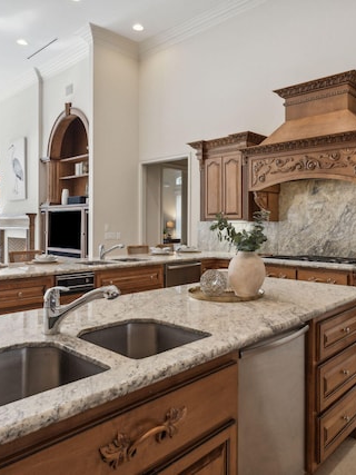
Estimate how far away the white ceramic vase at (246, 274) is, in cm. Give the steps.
Edges: (246, 251), (246, 298)
Actual size ≈ 25.8 cm
Size in pixels = 298 − 251 = 47 px
Focal length ≈ 380 px
Distance = focal length × actual size ÷ size in pixels = 380 × 25.8 ÷ 47 = 208.6 cm
